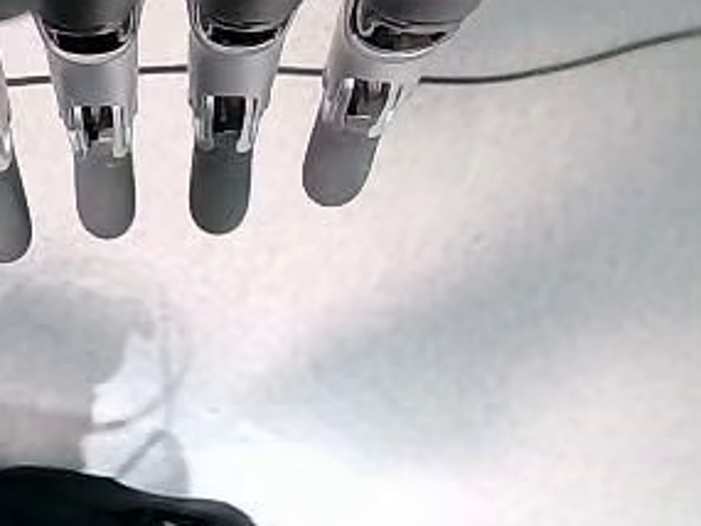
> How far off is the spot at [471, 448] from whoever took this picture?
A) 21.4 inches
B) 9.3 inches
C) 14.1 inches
A)
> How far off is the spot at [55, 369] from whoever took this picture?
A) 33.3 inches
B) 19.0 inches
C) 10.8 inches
B)
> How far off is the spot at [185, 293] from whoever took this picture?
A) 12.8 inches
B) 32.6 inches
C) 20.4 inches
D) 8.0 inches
C)
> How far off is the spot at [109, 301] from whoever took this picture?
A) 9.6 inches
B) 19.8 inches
B)
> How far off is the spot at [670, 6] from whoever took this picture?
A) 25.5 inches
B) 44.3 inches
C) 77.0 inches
A)
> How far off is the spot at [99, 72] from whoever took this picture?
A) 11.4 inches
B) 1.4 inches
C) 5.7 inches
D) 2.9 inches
C)
